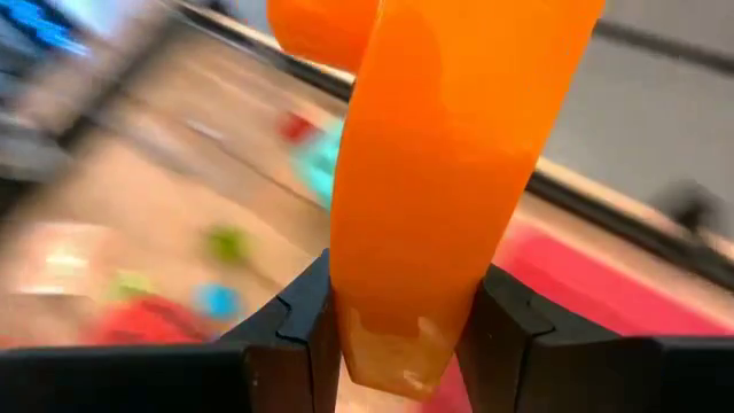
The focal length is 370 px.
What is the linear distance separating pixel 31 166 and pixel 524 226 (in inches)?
25.58

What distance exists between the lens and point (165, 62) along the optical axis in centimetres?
56.9

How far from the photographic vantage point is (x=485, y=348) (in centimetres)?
7.6

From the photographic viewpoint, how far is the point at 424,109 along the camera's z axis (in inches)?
2.66

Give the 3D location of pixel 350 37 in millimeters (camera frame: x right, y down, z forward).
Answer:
(-3, -34, 76)

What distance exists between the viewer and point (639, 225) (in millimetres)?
344

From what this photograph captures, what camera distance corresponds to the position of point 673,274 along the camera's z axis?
332 mm

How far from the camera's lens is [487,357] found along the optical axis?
0.075 metres

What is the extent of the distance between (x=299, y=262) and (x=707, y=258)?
1.237 feet

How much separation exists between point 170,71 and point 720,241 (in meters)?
0.687

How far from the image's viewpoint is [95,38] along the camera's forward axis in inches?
24.32

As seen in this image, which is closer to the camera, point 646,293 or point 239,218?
point 646,293

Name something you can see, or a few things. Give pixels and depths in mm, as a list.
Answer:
- orange plastic block [442,172]: 72 mm

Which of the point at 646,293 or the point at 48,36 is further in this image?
the point at 48,36

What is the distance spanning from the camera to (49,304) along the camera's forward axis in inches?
17.95

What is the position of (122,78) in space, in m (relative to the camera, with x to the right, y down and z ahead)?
(-0.372, -0.193, 0.565)

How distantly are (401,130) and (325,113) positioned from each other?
423 mm
